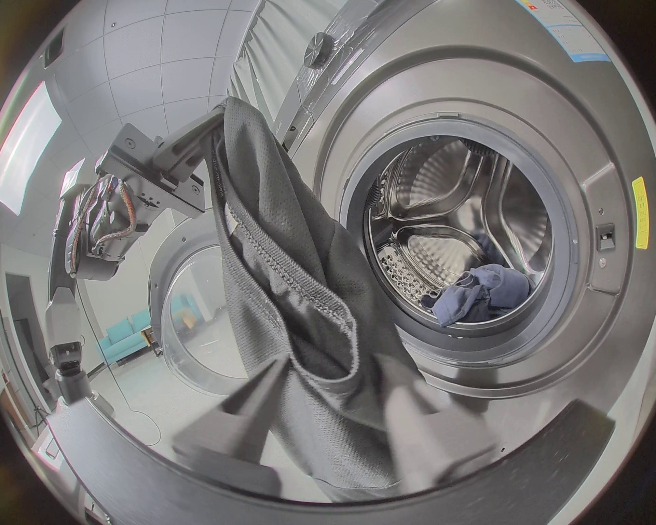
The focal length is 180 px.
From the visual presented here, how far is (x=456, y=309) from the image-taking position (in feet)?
0.868

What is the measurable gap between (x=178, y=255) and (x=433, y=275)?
0.664 m

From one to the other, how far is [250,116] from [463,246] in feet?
1.675

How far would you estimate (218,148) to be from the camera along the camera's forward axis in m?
0.098

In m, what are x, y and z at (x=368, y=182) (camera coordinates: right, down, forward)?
(0.057, -0.117, 0.241)

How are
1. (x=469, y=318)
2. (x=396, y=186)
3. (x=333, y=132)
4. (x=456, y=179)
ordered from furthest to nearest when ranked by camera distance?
(x=396, y=186), (x=456, y=179), (x=469, y=318), (x=333, y=132)

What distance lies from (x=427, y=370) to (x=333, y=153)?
1.324ft

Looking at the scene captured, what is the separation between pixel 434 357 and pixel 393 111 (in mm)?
341

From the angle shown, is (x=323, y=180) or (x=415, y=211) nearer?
(x=323, y=180)

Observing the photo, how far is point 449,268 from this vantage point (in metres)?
0.458

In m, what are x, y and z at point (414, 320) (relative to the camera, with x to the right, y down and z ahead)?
(0.167, 0.111, 0.313)

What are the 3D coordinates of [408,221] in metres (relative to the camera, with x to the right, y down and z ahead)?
(0.241, -0.123, 0.500)

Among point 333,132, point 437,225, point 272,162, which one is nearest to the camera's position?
point 272,162

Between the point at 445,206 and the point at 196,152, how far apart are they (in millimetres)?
492

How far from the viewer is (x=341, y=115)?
0.652 ft

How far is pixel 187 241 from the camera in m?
0.295

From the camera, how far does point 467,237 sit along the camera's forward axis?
14.57 inches

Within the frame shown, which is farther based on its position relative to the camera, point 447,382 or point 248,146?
point 447,382

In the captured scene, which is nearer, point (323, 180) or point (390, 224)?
point (323, 180)

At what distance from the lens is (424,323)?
29.9 cm

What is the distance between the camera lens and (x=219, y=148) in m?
0.098

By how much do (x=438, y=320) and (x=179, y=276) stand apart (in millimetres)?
511

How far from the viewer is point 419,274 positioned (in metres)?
0.526
